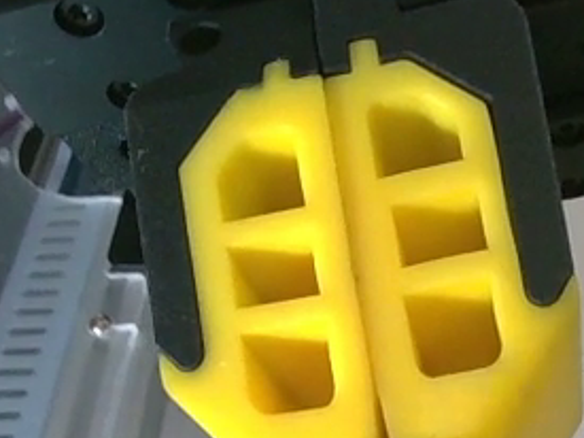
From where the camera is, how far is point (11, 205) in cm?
45.4

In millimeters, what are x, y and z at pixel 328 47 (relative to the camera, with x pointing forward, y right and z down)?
(107, 5, -21)

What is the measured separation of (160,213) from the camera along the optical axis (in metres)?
0.107

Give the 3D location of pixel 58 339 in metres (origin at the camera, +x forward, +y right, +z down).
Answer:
(0.390, -0.104, 0.055)

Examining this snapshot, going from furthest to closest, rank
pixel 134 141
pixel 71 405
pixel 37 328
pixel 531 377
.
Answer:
pixel 37 328, pixel 71 405, pixel 134 141, pixel 531 377

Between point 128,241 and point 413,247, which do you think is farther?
point 128,241

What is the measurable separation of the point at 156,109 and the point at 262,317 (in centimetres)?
3.1

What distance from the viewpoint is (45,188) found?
45.9cm

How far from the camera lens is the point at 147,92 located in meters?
0.113

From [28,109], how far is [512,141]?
2.99 inches

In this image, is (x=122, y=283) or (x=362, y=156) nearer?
(x=362, y=156)

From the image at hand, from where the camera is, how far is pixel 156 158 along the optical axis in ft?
0.357

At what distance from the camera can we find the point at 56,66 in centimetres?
12.9

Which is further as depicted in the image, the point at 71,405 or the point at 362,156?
the point at 71,405

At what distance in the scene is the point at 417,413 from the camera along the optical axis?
9.1cm

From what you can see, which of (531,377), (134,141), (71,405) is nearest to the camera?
(531,377)

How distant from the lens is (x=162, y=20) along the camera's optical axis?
0.124 metres

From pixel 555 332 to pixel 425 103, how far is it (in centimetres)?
3.2

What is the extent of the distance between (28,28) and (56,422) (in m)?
0.268

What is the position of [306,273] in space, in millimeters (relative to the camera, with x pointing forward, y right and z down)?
(103, 2, 7)

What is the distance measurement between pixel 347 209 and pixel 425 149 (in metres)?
0.014

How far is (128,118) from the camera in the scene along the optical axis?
4.40 inches

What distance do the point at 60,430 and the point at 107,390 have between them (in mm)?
25
